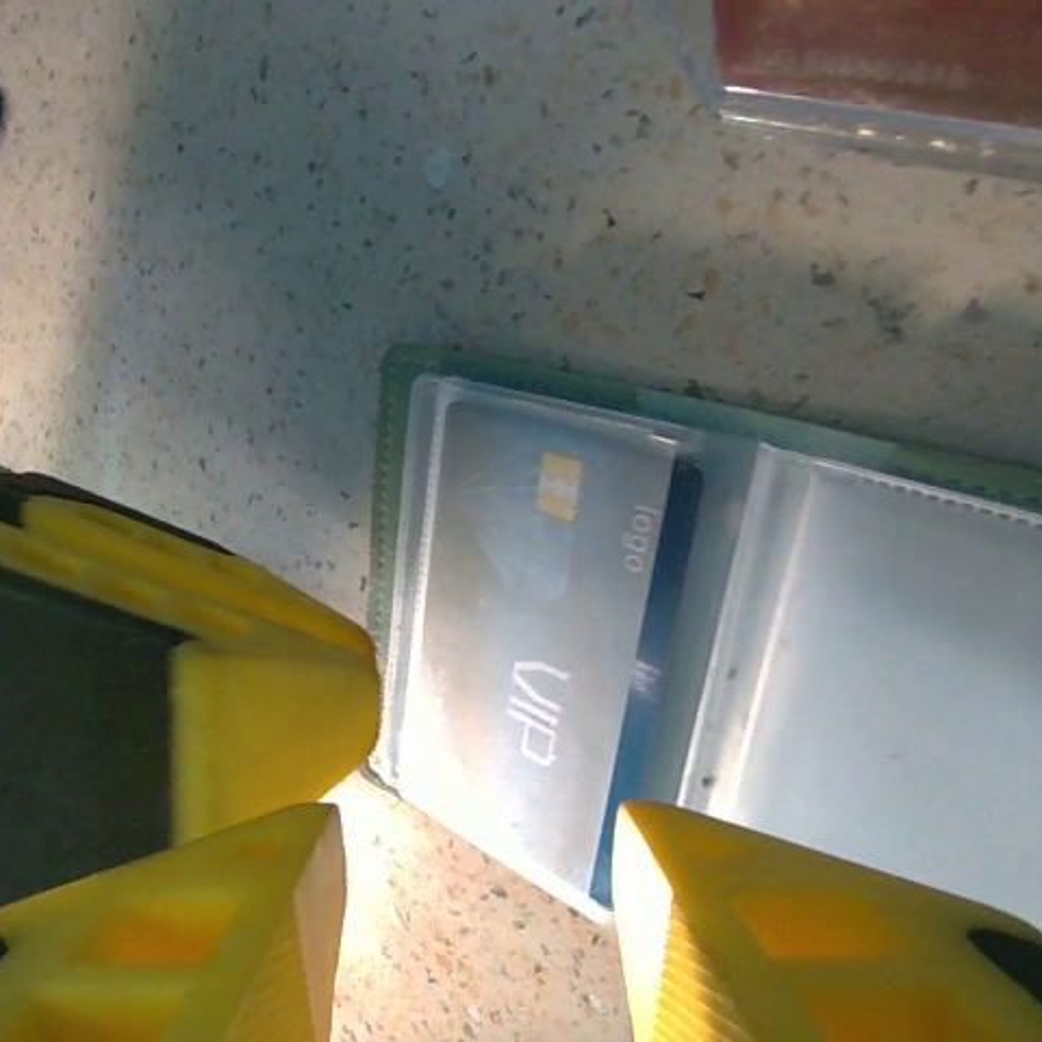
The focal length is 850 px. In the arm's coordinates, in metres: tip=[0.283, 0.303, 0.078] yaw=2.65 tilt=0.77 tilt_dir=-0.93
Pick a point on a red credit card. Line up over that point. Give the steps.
Red credit card: pixel (1030, 64)
Spot straight below the gripper: (722, 697)
Error right in the picture ≈ 0.037 m
Error up in the picture ≈ 0.085 m
Picture right, in the arm's axes = (cos(yaw), sin(yaw)) = (cos(2.65), sin(2.65)) = (-0.882, 0.472)
Picture up, in the arm's axes = (-sin(yaw), cos(yaw)) = (-0.472, -0.882)
Move = error right × picture right + error up × picture up = 0.037 × (-0.882, 0.472) + 0.085 × (-0.472, -0.882) = (-0.073, -0.058) m
Target = tip + move = (0.283, 0.303) + (-0.073, -0.058) = (0.210, 0.245) m
Distance to move = √((-0.073)² + (-0.058)²) = 0.093 m
Already lined up (within 0.02 m)? 0.093 ≥ 0.02, so no
